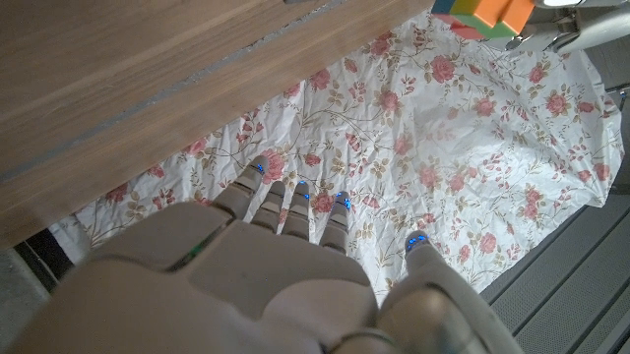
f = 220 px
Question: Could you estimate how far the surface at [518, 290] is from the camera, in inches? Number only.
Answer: 50.1

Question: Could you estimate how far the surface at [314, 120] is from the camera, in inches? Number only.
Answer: 23.8

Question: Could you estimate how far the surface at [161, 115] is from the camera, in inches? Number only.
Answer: 13.6

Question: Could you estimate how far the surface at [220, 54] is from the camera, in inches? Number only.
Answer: 11.8

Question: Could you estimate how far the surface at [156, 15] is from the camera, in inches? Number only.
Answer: 7.8

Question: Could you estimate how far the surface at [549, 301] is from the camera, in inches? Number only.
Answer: 50.3

